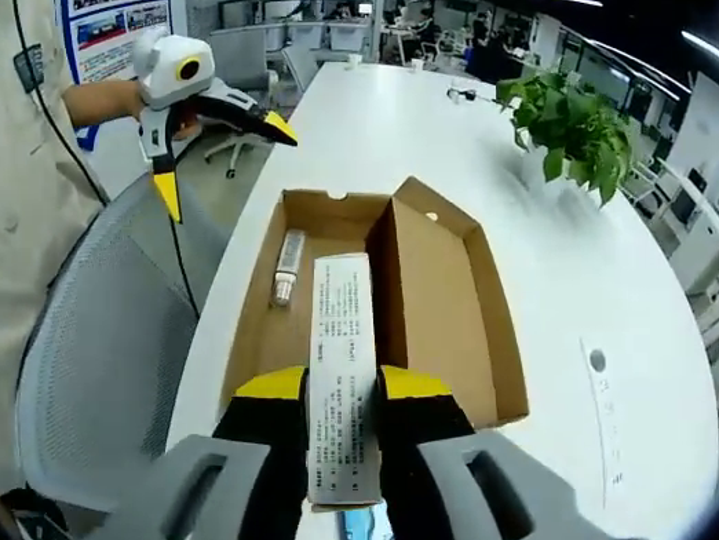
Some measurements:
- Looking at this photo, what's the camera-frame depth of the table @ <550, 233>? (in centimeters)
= 51.3
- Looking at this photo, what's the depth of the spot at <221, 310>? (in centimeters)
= 35.3
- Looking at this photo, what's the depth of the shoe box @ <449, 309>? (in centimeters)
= 32.9
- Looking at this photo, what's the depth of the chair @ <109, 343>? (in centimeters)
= 23.7
